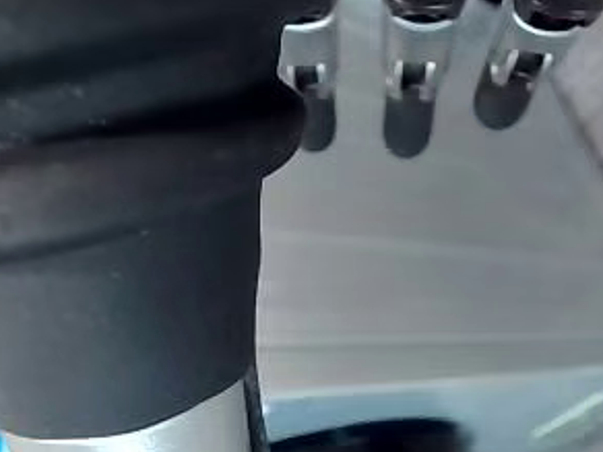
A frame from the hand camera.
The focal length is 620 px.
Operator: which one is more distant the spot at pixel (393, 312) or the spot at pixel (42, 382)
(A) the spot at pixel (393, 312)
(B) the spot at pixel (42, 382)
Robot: A
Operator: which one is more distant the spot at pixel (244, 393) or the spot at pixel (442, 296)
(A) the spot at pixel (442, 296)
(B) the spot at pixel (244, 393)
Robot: A
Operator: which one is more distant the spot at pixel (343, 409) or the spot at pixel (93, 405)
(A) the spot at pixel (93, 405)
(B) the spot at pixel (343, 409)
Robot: B
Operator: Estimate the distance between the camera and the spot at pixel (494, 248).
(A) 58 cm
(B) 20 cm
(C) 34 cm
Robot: A
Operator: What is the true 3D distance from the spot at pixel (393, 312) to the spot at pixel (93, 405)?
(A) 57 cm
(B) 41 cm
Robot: B
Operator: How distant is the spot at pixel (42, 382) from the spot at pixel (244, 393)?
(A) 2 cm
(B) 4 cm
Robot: A
